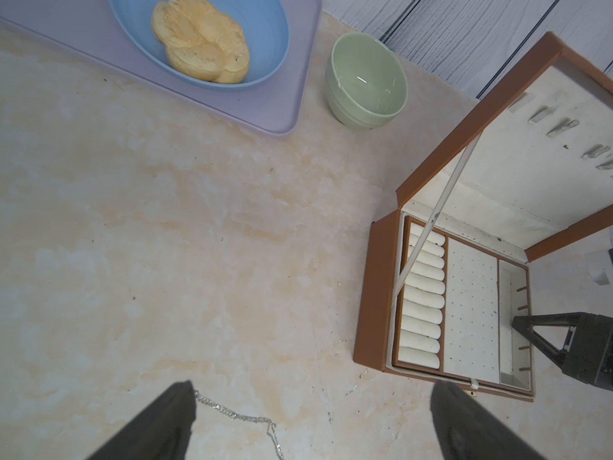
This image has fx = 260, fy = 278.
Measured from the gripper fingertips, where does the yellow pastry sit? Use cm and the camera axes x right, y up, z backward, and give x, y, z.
(-11.2, 26.0, -18.4)
